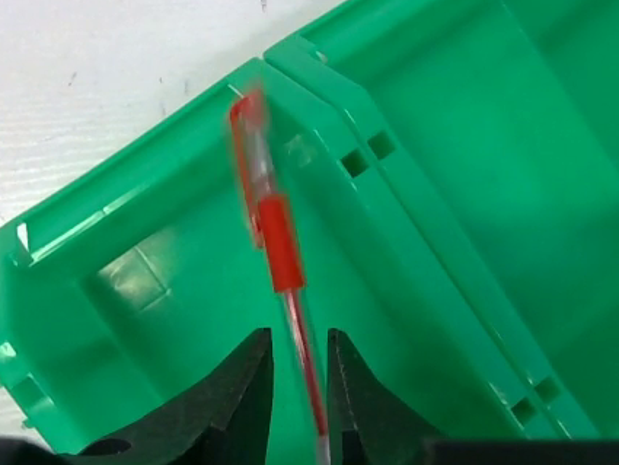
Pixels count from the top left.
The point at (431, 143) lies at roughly 249 mm from the camera.
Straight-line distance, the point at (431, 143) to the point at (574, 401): 124 mm.
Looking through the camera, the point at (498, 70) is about 253 mm away.
